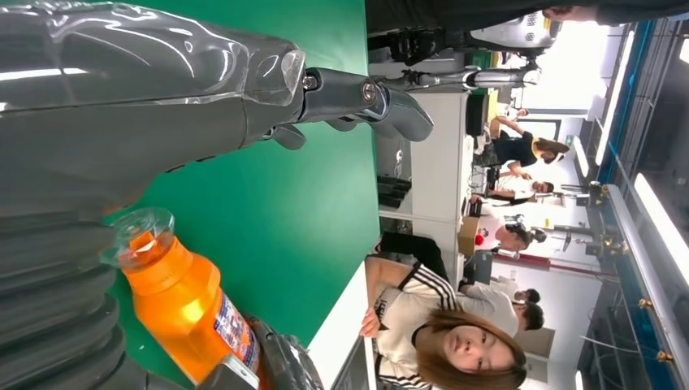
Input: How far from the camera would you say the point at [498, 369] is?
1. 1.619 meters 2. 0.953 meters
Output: 2. 0.953 meters
